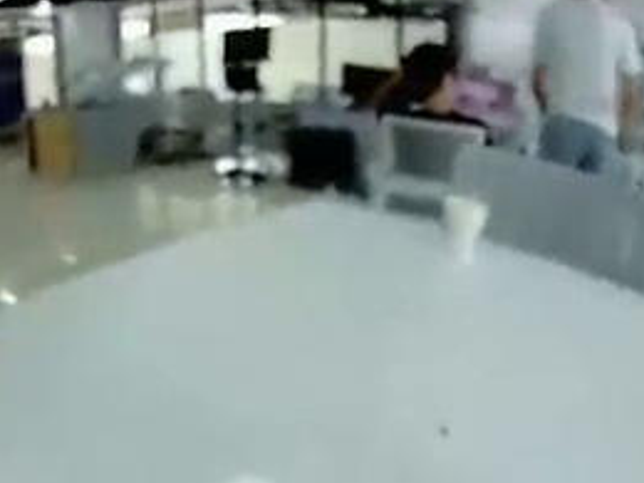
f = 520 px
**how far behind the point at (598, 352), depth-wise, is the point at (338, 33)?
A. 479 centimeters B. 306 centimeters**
A

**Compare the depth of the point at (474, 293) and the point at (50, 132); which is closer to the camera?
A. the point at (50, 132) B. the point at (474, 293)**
B

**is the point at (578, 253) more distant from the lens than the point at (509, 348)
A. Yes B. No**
A

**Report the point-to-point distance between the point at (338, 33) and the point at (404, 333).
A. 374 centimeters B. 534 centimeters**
B

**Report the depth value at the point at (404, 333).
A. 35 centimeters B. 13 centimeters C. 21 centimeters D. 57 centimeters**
D

